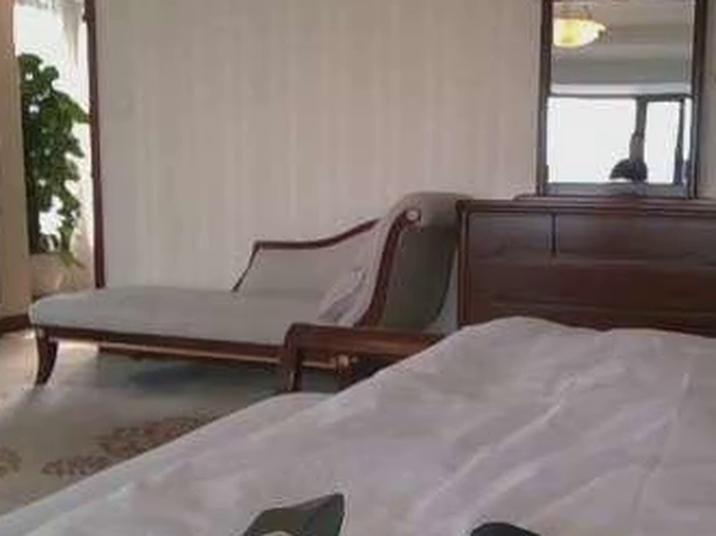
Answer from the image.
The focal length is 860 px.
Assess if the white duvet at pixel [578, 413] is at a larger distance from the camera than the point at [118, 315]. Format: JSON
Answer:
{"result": false}
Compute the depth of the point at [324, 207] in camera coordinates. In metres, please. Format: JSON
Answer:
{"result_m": 3.998}
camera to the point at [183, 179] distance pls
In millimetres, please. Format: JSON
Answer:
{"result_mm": 4278}
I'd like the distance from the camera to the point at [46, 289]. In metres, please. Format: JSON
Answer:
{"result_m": 5.400}
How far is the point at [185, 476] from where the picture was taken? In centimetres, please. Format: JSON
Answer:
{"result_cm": 82.1}
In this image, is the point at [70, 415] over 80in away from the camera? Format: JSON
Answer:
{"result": true}
